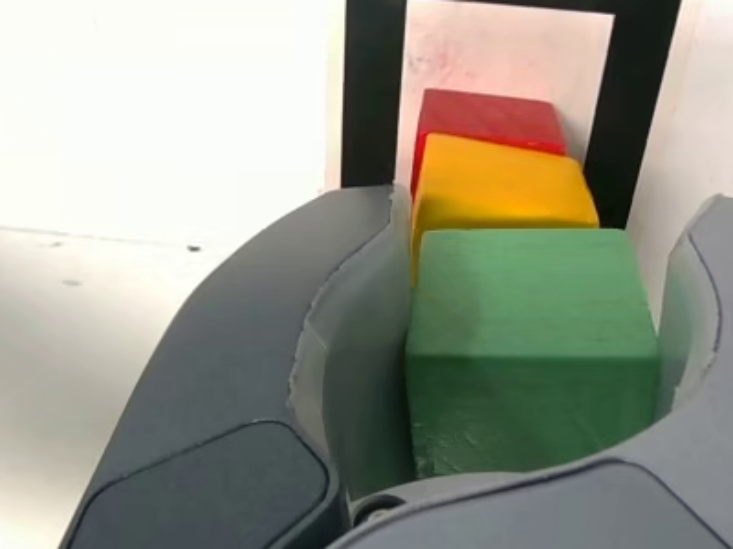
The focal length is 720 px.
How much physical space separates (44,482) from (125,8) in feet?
0.730

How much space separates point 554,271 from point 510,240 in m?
0.012

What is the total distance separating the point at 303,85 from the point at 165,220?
0.236 ft

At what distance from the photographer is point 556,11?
0.206m

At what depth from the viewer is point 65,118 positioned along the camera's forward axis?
9.48 inches

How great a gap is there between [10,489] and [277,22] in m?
0.255

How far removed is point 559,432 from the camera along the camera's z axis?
0.383 feet

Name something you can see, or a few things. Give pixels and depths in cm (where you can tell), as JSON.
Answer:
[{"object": "green cube", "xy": [532, 341]}, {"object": "red cube", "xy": [484, 118], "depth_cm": 20.3}, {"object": "yellow cube", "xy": [503, 185], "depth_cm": 16.7}]

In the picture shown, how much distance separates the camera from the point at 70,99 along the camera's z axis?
23.7 cm

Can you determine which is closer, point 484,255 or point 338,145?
point 484,255

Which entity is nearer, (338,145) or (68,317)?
(338,145)

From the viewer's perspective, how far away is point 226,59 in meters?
0.224

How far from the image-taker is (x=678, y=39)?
0.205 meters

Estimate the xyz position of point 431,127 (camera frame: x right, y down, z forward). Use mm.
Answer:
(18, -41, 195)

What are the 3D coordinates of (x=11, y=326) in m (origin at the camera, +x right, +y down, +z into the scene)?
(-0.139, 0.020, 0.289)

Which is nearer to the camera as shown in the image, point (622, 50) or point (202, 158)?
point (622, 50)

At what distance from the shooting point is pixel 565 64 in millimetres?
213

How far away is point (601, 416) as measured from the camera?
0.375 feet
